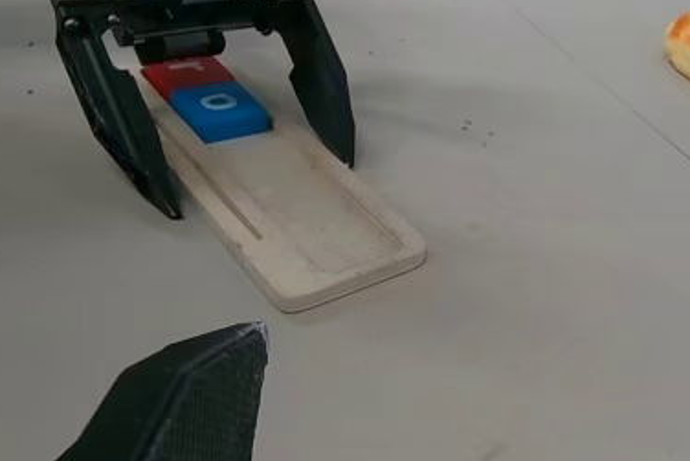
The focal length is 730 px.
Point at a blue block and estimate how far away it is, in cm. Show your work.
Pixel: (222, 111)
Endpoints: (182, 118), (259, 104)
Apparent size = sqrt((259 - 182)^2 + (118 - 104)^2) = 78 px
True size: about 3.2 cm
Depth = focal length * true size / apparent size = 730 * 3.2 / 78 = 29.9 cm
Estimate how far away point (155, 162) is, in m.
0.252
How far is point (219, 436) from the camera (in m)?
0.082
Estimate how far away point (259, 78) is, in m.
0.349
